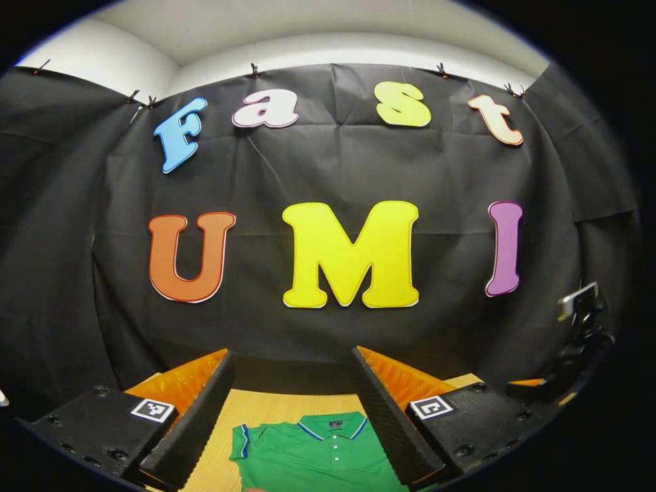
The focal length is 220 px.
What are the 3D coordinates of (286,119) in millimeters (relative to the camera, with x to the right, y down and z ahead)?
(-112, -437, 551)

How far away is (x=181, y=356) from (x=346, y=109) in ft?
3.231

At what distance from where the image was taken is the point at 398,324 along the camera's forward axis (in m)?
0.518

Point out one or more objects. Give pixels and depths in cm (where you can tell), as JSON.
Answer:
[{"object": "green polo shirt", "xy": [313, 452]}, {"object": "wooden table", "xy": [268, 408], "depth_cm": 41.2}]

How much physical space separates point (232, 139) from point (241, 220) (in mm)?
305

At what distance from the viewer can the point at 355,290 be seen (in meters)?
0.513

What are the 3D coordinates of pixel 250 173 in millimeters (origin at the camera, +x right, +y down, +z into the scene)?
(-206, -225, 539)

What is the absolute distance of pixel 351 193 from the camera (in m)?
0.528

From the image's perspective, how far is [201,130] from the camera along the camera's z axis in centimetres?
54.5

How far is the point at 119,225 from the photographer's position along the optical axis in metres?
0.467

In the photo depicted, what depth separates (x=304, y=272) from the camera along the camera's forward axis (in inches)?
19.95

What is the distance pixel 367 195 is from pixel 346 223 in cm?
9.8

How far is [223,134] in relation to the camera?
0.549 m

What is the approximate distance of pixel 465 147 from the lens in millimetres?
554

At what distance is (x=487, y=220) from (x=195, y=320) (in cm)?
89.0
